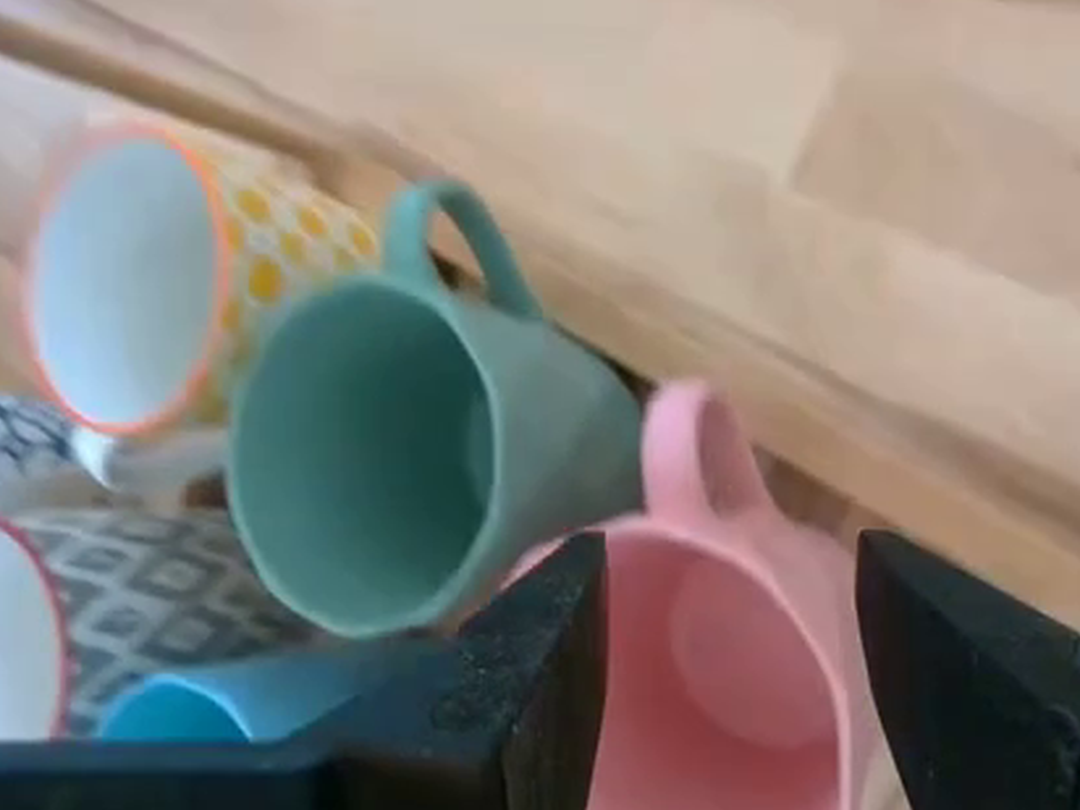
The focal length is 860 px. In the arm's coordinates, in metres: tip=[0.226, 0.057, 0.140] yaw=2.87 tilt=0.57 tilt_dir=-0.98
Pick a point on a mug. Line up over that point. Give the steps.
Mug: pixel (72, 598)
Where the gripper would land: (923, 485)
Error right in the picture ≈ -0.227 m
Error up in the picture ≈ -0.036 m
Picture right, in the arm's axes = (cos(yaw), sin(yaw)) = (cos(2.87), sin(2.87)) = (-0.963, 0.268)
Picture up, in the arm's axes = (-sin(yaw), cos(yaw)) = (-0.268, -0.963)
Move = error right × picture right + error up × picture up = -0.227 × (-0.963, 0.268) + (-0.036) × (-0.268, -0.963) = (0.228, -0.026) m
Target = tip + move = (0.226, 0.057) + (0.228, -0.026) = (0.454, 0.031) m
Distance to move = √(0.228² + (-0.026)²) = 0.229 m
Lined up before moving (within 0.02 m)? 0.229 ≥ 0.02, so no
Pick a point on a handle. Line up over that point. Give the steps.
Handle: pixel (425, 197)
Where the gripper would land: (923, 485)
Error right in the picture ≈ -0.117 m
Error up in the picture ≈ 0.076 m
Picture right, in the arm's axes = (cos(yaw), sin(yaw)) = (cos(2.87), sin(2.87)) = (-0.963, 0.268)
Picture up, in the arm's axes = (-sin(yaw), cos(yaw)) = (-0.268, -0.963)
Move = error right × picture right + error up × picture up = -0.117 × (-0.963, 0.268) + 0.076 × (-0.268, -0.963) = (0.092, -0.105) m
Target = tip + move = (0.226, 0.057) + (0.092, -0.105) = (0.318, -0.048) m
Distance to move = √(0.092² + (-0.105)²) = 0.140 m
Lined up before moving (within 0.02 m)? 0.140 ≥ 0.02, so no
